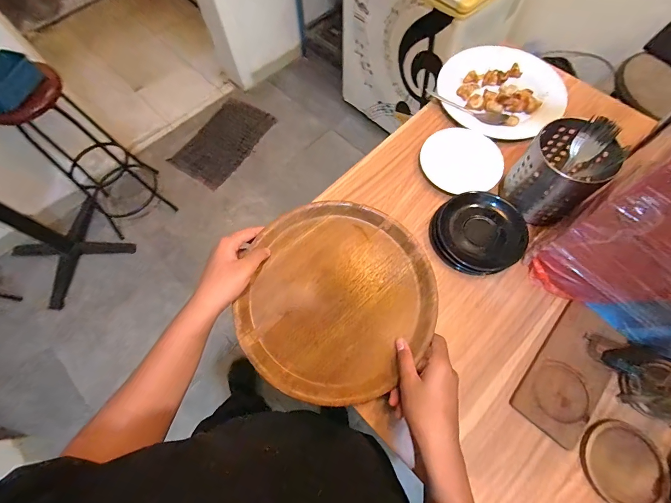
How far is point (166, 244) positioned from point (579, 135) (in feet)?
5.983

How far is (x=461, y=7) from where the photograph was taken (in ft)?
3.560

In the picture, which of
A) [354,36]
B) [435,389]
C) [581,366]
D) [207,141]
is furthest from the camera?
[207,141]

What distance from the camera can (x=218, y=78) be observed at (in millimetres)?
2002

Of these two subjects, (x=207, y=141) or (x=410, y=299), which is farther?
(x=207, y=141)

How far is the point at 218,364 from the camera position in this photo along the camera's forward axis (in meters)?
1.385

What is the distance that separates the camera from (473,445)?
1.438 feet

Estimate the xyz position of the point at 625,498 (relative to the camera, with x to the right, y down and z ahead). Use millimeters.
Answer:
(365, 311, 403)

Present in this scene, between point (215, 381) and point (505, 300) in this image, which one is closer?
point (505, 300)

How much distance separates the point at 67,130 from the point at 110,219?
0.470 metres

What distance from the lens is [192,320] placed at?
41.3cm

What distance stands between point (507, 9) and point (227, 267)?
4.925 ft

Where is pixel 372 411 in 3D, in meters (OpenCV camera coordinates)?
(0.052, 0.227, 0.453)

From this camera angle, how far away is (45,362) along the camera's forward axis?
4.920 feet

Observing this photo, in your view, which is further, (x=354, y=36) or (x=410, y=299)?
(x=354, y=36)

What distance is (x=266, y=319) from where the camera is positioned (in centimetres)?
47.3

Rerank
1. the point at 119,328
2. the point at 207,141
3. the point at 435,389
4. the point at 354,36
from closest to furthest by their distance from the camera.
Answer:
the point at 435,389
the point at 354,36
the point at 119,328
the point at 207,141

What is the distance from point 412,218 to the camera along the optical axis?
0.573 metres

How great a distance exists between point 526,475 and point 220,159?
1918 millimetres

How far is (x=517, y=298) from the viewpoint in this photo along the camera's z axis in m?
0.513

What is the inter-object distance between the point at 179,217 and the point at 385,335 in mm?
1617

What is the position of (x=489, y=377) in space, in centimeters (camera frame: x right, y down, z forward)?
(22.6, 18.5, 47.0)

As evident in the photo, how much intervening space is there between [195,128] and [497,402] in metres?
2.033
